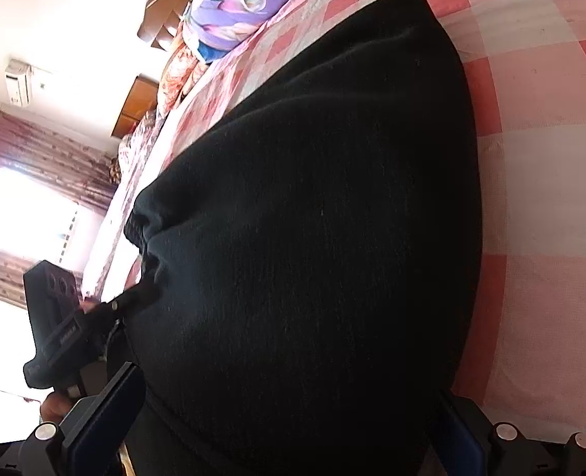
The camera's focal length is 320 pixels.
Of the two, point 136,120 and point 231,45, the one nearest the camera is point 231,45.
Point 40,218 and point 46,359 sit about 4.350 m from each other.
The camera sees point 100,329 at a depth of 0.221 m.
Relative to the camera, point 65,330 sits at a depth of 0.211 m.
The nearer to the camera, of point 40,218 and point 46,359, is point 46,359.
The range from the camera to point 534,263 is 0.095 m.
The distance separating point 65,330 and point 231,45 is roughly 1.305 m.
The Euclidean distance from point 534,263 to point 100,329 measures 0.291 m.
